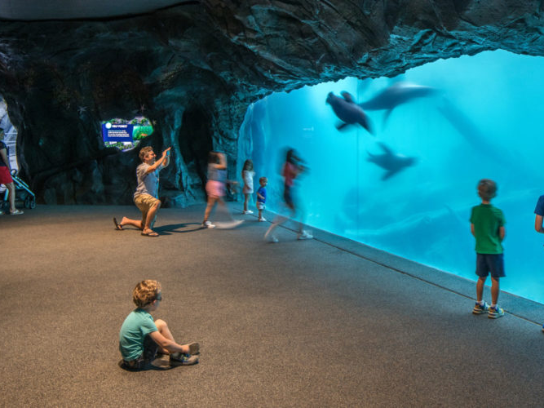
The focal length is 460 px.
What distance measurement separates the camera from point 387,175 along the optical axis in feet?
34.9

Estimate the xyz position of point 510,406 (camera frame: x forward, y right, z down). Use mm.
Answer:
(2758, 1493, 1274)

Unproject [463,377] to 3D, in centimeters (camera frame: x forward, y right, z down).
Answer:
(317, 137, 124)

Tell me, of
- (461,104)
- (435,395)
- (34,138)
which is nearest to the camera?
(435,395)

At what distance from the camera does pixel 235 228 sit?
30.1ft

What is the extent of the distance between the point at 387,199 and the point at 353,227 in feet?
7.33

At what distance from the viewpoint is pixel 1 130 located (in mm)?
9971

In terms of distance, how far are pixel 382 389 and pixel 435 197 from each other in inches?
314

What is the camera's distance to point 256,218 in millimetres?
10661

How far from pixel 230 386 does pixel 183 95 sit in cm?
1064

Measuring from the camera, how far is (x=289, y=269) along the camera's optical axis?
244 inches

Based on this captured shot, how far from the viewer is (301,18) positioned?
687cm

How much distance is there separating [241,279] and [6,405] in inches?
119

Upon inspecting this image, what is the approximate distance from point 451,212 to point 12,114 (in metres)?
12.3

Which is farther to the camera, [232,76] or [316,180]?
[316,180]

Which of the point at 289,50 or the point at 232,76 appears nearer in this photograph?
the point at 289,50

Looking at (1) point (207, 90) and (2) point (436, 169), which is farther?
(1) point (207, 90)

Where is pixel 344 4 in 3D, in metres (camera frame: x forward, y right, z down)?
(6.01, 0.96, -2.62)

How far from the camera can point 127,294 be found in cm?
525

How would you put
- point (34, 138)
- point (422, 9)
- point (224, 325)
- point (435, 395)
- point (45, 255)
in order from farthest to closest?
point (34, 138)
point (45, 255)
point (422, 9)
point (224, 325)
point (435, 395)

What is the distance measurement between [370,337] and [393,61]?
14.1 ft

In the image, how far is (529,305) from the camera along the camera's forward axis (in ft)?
15.4

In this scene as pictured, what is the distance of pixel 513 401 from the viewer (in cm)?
281
